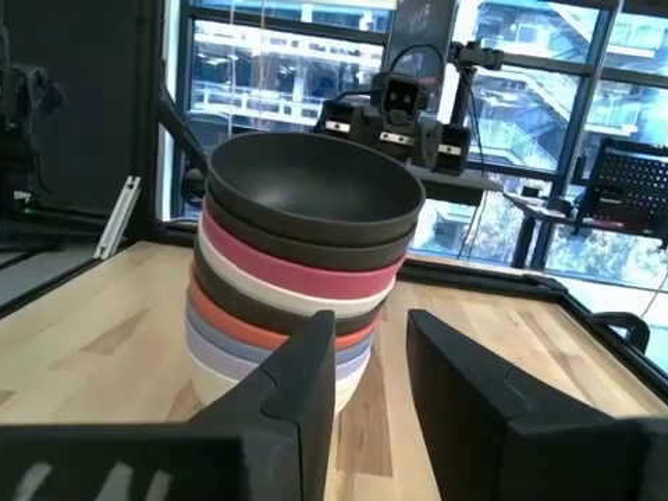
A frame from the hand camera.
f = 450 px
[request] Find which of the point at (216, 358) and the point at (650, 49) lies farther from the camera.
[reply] The point at (650, 49)
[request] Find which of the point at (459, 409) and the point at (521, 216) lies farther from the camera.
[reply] The point at (521, 216)
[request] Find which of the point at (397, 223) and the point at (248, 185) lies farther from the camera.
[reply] The point at (248, 185)
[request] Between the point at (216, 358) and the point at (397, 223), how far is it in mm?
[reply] About 151 millimetres
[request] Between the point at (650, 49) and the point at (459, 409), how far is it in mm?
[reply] About 4723 millimetres
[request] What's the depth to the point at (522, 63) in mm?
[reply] About 3759 millimetres
